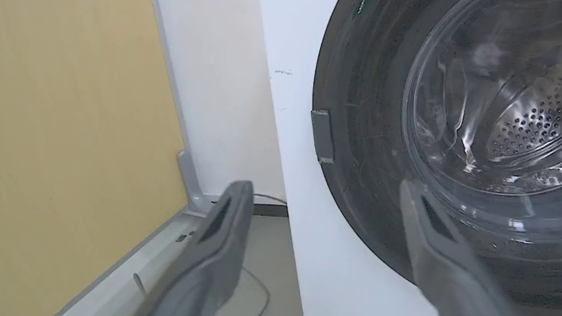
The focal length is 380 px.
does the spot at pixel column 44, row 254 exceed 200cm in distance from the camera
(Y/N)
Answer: N
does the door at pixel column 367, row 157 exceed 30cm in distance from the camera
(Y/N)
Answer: Y
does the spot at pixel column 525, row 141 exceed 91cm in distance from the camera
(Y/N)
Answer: N
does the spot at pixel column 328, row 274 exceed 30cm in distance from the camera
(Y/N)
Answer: Y
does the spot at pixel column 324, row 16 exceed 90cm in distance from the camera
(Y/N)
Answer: N
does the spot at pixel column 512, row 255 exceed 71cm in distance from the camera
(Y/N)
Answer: N
